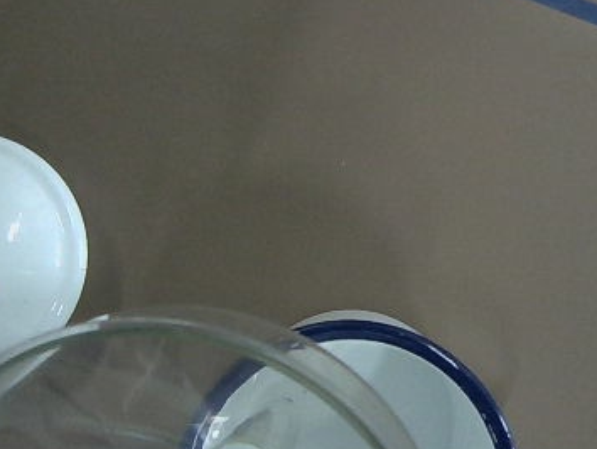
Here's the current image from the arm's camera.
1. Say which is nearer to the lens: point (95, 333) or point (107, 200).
Point (95, 333).
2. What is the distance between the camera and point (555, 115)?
0.350 m.
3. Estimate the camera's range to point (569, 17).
0.350 m.
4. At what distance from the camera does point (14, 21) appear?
0.369 m.
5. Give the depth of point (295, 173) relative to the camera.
0.358 m.
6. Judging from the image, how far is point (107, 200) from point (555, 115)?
0.208 m.
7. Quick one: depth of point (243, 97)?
0.360 m.
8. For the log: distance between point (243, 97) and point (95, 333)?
0.160 m.
